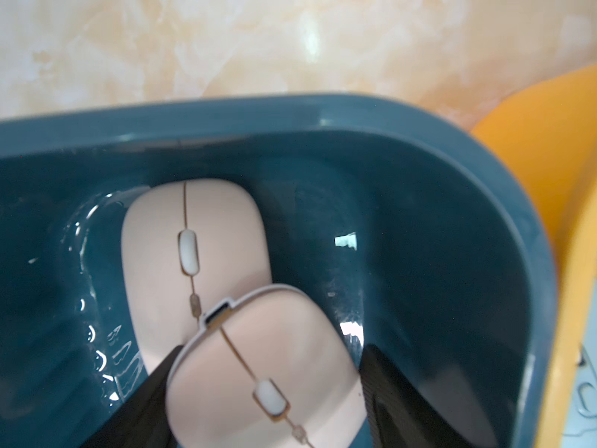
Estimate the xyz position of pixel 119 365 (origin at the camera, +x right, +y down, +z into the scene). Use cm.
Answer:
(-8.8, 6.5, 11.7)

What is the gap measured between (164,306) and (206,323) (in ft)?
0.06

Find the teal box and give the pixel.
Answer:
(426,162)

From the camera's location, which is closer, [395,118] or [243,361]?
[395,118]

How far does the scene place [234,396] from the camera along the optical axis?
0.07m

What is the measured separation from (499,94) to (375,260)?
3.18 inches

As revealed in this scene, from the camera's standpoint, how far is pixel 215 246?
87 mm

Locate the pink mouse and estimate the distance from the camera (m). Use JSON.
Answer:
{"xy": [271, 391], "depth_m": 0.078}

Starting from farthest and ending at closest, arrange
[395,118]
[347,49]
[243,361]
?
1. [347,49]
2. [243,361]
3. [395,118]

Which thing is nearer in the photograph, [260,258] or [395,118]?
[395,118]

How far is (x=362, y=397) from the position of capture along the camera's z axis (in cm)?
9.0

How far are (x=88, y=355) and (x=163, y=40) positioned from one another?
0.13m

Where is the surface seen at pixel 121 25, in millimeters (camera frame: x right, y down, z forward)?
(-67, -70, 87)

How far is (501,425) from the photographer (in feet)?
0.23

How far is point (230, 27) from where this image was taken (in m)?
0.09

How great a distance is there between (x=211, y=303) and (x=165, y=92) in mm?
79

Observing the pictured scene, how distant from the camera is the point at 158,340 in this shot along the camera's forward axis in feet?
0.29

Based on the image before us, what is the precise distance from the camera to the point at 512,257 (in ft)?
0.18

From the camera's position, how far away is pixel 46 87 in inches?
3.52
